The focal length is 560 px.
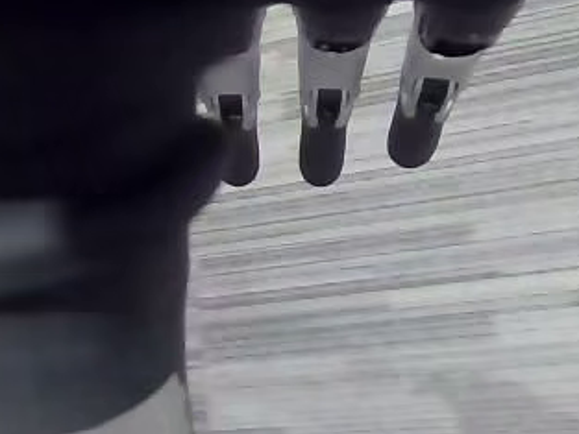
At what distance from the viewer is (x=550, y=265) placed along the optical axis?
0.560 meters

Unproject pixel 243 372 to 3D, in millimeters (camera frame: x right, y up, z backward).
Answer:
(-53, -173, -606)

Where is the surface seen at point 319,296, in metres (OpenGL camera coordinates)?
(0.032, -0.087, -0.609)

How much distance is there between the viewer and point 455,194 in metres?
0.606

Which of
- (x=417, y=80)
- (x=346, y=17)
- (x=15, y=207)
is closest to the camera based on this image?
(x=15, y=207)

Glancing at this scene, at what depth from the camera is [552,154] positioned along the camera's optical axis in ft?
1.955

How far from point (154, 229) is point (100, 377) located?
0.024 meters

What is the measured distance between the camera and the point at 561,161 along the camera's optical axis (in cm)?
59.1

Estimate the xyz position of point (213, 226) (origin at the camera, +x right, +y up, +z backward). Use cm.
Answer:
(-9.2, -1.1, -67.1)

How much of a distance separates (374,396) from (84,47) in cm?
55.7

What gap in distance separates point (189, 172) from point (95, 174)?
0.040ft

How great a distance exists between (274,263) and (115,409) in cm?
56.0

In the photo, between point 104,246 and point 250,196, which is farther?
point 250,196

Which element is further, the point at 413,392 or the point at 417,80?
the point at 413,392

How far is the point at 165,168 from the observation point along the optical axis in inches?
2.45

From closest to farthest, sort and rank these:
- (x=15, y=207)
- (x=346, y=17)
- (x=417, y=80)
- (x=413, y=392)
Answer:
(x=15, y=207), (x=346, y=17), (x=417, y=80), (x=413, y=392)

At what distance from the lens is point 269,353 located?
0.605m

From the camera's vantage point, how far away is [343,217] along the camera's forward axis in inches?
24.82

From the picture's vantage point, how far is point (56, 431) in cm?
7.5

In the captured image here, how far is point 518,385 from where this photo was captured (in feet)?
1.741

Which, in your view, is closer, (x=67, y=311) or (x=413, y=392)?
(x=67, y=311)

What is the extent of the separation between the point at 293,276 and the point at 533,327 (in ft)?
0.823

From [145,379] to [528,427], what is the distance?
21.06 inches
